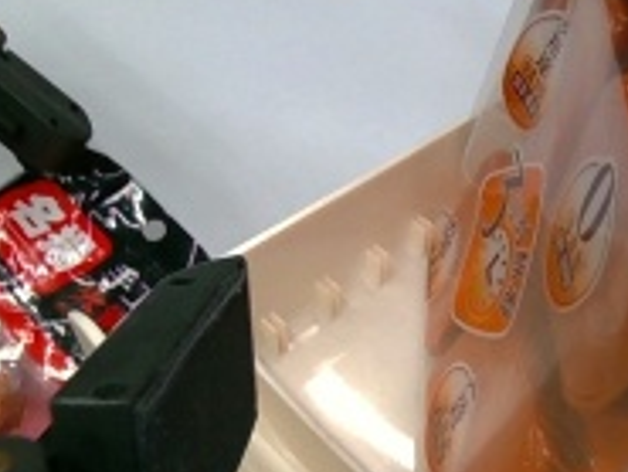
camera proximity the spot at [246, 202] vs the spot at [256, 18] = the spot at [246, 202]
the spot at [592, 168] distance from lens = 16 centimeters
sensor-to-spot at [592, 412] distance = 14 centimeters
